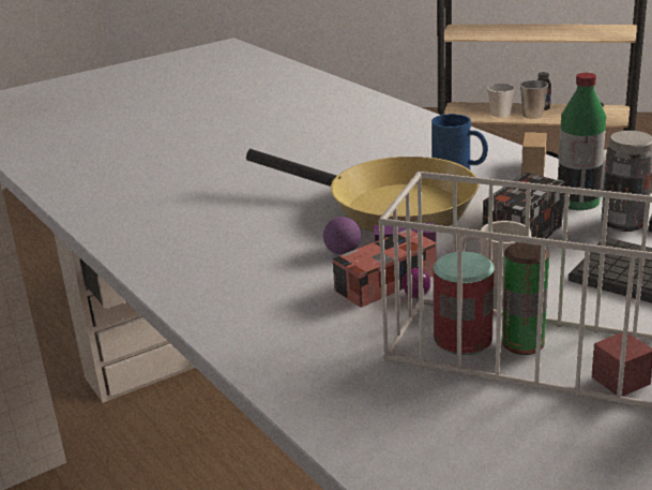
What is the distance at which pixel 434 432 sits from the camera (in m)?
1.042

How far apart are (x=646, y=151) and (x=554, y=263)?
0.214 m

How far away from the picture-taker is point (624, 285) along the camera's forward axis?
1269 mm

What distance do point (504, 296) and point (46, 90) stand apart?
4.872 feet

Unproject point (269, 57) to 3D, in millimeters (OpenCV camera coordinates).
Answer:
(-144, -475, 2402)

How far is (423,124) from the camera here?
6.242 ft

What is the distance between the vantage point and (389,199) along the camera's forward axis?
5.193ft

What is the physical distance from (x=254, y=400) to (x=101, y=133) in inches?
40.30

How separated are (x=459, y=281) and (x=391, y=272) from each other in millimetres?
230

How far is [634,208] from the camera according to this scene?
141.3cm

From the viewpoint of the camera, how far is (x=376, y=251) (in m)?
1.317

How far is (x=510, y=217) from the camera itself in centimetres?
136.7

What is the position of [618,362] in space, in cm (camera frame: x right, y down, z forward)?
(32.9, 13.3, 106.2)

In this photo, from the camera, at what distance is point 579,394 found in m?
1.078

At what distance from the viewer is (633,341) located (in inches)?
42.95

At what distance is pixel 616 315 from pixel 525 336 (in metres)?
0.161

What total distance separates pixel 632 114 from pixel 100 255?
157.6cm

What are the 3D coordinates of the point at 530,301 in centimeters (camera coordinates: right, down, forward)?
(24.3, 6.7, 112.4)
